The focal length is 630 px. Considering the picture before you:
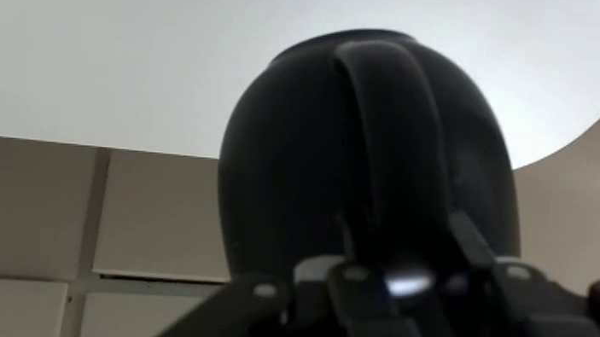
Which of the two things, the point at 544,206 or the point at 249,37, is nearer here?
the point at 249,37

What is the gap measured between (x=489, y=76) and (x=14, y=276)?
55.3 cm

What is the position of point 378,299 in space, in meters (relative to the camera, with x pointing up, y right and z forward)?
(-0.023, 0.014, 0.110)

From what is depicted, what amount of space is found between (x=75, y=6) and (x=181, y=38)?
0.053 m

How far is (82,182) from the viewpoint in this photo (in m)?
0.740

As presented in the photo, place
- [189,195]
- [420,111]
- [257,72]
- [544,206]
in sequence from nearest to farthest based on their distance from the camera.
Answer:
[420,111] < [257,72] < [189,195] < [544,206]

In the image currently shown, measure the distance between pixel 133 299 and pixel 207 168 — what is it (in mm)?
190

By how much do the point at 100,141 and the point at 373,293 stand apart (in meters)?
0.310

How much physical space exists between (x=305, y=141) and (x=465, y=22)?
0.183m

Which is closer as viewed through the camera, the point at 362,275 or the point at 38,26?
the point at 362,275

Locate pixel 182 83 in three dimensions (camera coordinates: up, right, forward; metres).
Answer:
(0.047, -0.066, 0.345)

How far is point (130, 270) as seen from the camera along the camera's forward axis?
72.5 centimetres

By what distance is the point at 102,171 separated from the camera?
758 mm

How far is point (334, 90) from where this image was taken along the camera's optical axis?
169 mm

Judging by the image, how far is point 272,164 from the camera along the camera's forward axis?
17.0 centimetres

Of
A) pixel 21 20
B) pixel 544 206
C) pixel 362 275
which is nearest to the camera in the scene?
pixel 362 275

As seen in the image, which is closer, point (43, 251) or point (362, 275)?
point (362, 275)

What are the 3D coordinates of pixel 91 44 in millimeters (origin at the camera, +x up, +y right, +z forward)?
(64, -107, 319)

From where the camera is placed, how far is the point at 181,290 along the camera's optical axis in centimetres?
74.0

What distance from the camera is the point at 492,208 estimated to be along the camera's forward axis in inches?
6.50

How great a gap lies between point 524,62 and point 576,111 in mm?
61

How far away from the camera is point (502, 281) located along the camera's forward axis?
0.395ft

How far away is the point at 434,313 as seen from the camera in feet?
0.462
